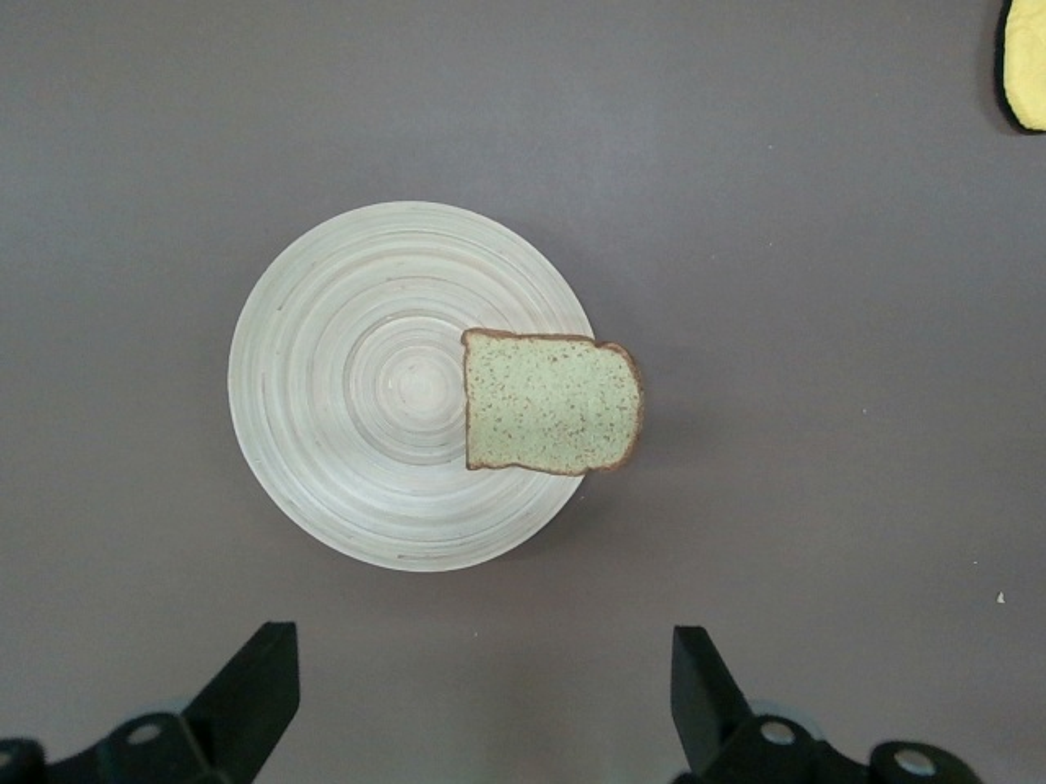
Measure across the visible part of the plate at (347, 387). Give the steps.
Physical size ≈ 29.6 cm
Opposite edges: (395, 568), (420, 203)
Apparent size = √((420 - 395)² + (568 - 203)²) = 366 px
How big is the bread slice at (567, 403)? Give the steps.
Physical size ≈ 13.9 cm
Opposite edges: (466, 398), (640, 408)
Apparent size = √((640 - 466)² + (408 - 398)²) = 174 px
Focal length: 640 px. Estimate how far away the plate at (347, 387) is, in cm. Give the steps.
Depth = focal length × physical size / apparent size = 640 × 29.6 / 366 = 51.8 cm
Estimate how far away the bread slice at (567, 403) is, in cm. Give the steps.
Depth = focal length × physical size / apparent size = 640 × 13.9 / 174 = 51.1 cm
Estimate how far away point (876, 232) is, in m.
0.514
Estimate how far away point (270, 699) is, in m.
0.136
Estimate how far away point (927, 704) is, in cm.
59.6
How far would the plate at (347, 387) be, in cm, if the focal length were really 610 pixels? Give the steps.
Depth = focal length × physical size / apparent size = 610 × 29.6 / 366 = 49.3 cm
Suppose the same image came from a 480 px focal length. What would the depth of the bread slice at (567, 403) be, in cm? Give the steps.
Depth = focal length × physical size / apparent size = 480 × 13.9 / 174 = 38.3 cm
